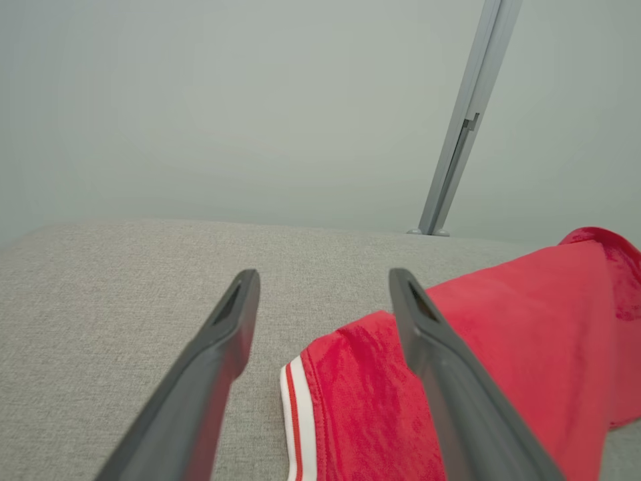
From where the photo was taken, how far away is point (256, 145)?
24.29 inches

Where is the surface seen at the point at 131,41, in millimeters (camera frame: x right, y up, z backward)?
(-301, 316, -513)

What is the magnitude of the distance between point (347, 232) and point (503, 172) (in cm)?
47.1

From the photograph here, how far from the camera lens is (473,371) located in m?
0.066

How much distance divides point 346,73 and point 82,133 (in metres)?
0.478

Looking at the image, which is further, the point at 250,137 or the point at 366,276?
the point at 250,137

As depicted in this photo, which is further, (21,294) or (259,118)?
(259,118)

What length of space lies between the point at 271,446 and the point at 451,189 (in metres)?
0.658

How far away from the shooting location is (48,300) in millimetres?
263

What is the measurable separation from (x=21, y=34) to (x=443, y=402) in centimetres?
73.8

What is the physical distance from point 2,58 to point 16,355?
56.0cm

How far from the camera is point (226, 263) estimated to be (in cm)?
32.9

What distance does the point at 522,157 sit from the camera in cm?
68.0

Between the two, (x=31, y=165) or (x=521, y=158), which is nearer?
(x=31, y=165)

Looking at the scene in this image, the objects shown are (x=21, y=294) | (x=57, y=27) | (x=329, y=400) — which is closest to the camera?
(x=329, y=400)

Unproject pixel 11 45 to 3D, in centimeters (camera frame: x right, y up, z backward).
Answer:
(-48.6, 30.7, -49.6)

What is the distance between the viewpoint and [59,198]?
0.633 m

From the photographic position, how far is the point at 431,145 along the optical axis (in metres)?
0.649

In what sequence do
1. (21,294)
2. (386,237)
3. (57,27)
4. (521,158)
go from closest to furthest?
(21,294) → (386,237) → (57,27) → (521,158)

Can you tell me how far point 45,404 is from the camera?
0.186 m

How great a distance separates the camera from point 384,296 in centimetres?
29.6

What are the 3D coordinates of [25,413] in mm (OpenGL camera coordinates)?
(-163, -96, -180)

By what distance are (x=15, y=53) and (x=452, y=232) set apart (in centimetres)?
88.5
